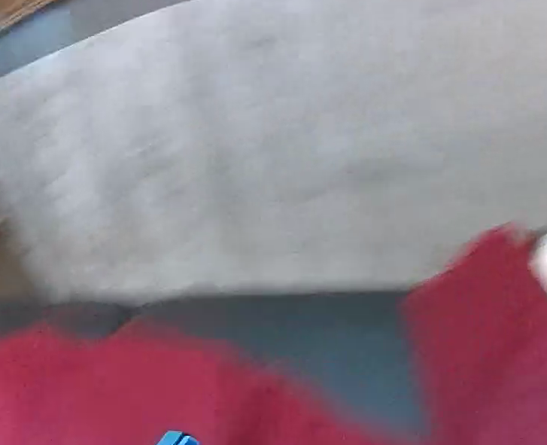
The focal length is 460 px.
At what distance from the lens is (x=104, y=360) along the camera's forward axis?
32.4 cm

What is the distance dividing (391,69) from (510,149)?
0.143 m

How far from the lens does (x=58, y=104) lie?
1.828 feet

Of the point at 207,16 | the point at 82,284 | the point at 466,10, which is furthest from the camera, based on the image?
the point at 82,284

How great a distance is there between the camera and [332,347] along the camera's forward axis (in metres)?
0.300

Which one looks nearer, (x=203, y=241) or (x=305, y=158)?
(x=305, y=158)

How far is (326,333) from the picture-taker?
1.021ft

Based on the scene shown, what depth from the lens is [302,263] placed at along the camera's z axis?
1.904 ft

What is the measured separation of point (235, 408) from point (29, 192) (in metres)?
0.568

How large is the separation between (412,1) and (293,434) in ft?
1.201

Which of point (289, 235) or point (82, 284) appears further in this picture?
point (82, 284)

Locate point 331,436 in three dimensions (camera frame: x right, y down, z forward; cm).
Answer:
(2.9, 11.7, 23.6)

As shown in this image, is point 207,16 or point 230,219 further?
point 230,219

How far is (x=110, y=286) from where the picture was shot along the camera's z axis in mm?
727

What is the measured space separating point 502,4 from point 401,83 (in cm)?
12.5

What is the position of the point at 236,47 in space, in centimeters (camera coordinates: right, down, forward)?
(-4.4, -17.9, 45.5)

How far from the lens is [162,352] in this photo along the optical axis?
12.39 inches

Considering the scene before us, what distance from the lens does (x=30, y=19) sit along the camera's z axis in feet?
1.624

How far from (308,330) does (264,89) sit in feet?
0.870

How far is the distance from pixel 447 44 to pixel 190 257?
0.421 meters

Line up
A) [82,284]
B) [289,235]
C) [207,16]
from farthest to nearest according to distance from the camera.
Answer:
[82,284], [289,235], [207,16]

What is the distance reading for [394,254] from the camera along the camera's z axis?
531 millimetres

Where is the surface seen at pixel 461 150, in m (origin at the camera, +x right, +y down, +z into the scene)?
(0.185, -0.077, 0.437)
